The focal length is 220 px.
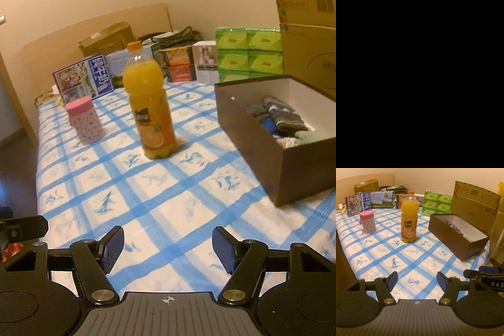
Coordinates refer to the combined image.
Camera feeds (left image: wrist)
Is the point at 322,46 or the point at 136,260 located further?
the point at 322,46

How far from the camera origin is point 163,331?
4.2cm

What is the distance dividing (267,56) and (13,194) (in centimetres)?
208.0

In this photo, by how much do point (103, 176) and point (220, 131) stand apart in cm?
32.8

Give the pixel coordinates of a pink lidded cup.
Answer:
(84,119)

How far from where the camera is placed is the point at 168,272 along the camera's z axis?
0.985ft

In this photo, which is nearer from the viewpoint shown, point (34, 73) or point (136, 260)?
point (136, 260)

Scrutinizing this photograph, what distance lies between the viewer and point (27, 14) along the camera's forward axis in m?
1.270

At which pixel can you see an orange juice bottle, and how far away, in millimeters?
[150,104], 470 millimeters

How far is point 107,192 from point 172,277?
252 mm

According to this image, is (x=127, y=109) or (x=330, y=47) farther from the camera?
(x=127, y=109)

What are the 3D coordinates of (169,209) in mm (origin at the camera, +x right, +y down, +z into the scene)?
(2, 75, 403)

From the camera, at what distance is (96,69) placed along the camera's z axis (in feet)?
3.497

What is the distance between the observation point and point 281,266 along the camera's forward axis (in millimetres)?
77

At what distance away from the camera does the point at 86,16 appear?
153.9 cm

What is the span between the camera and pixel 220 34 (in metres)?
0.732

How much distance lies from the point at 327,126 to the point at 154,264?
50.8 centimetres

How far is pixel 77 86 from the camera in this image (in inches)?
41.26

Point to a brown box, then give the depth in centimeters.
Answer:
(312, 161), 29.7 centimeters

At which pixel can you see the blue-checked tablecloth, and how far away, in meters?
(157, 197), 0.436 meters

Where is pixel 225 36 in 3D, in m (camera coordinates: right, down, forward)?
(0.219, -0.498, 0.726)
